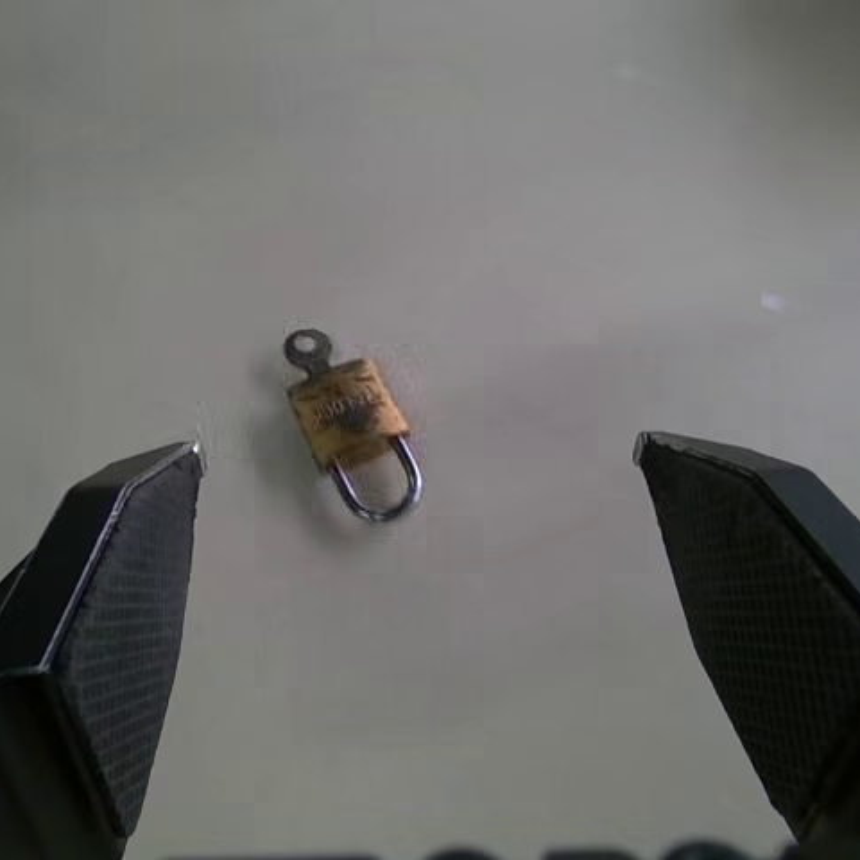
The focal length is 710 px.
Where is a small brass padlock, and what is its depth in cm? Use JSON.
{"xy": [352, 420], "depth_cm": 17.1}
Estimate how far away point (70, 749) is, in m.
0.061
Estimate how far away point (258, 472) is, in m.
0.166
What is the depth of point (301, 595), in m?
0.148
